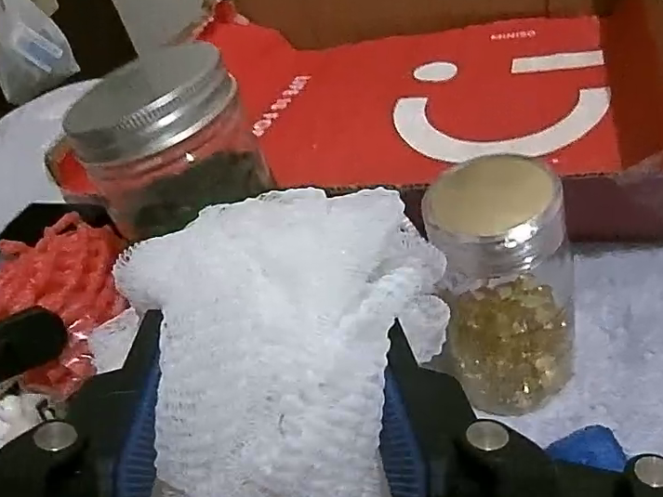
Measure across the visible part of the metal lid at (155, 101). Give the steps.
Actual span ~ 5.2 cm
Edge pixels: (73, 145), (224, 66)
Span in the image = sqrt((224 - 73)**2 + (145 - 66)**2) = 170 px
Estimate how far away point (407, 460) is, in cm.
8.0
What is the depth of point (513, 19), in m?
0.414
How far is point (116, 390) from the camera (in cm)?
9.1
